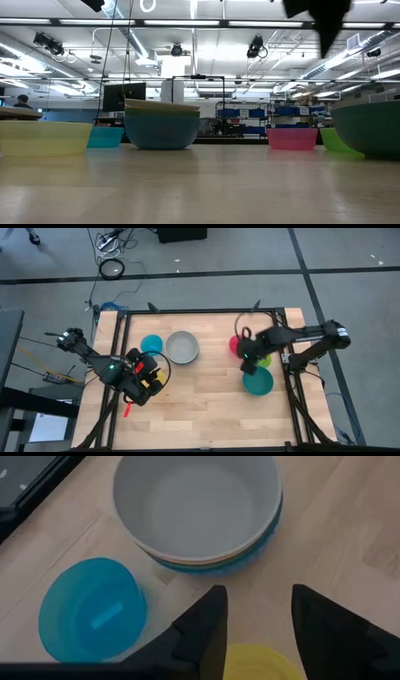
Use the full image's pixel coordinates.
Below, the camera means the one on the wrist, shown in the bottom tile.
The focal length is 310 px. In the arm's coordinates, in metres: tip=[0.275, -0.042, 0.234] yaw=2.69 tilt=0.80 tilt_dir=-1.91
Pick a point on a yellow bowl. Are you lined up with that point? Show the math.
Yellow bowl: pixel (254, 678)
Going straight down, the gripper lands at: (269, 661)
Error right in the picture ≈ -0.016 m
Error up in the picture ≈ -0.017 m
Picture right, in the arm's axes = (cos(yaw), sin(yaw)) = (cos(2.69), sin(2.69)) = (-0.900, 0.436)
Picture up, in the arm's axes = (-sin(yaw), cos(yaw)) = (-0.436, -0.900)
Move = error right × picture right + error up × picture up = -0.016 × (-0.900, 0.436) + (-0.017) × (-0.436, -0.900) = (0.022, 0.008) m
Target = tip + move = (0.275, -0.042) + (0.022, 0.008) = (0.297, -0.034) m
Distance to move = √(0.022² + 0.008²) = 0.023 m
Lined up (within 0.02 m)? 0.023 ≥ 0.02, so no
